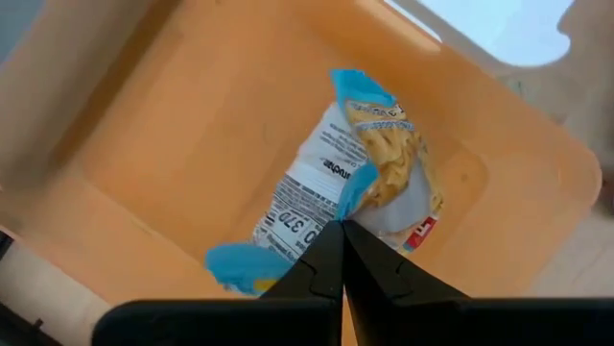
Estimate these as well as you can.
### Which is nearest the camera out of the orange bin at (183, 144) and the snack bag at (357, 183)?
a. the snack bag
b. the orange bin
a.

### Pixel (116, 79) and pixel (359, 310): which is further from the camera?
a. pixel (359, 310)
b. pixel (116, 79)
b.

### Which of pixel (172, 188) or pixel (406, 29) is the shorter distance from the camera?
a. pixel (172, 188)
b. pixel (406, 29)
b.

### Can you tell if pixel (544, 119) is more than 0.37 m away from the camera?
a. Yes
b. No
b.

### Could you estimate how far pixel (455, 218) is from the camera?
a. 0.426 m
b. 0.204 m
b.

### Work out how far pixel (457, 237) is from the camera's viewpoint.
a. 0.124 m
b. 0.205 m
b.

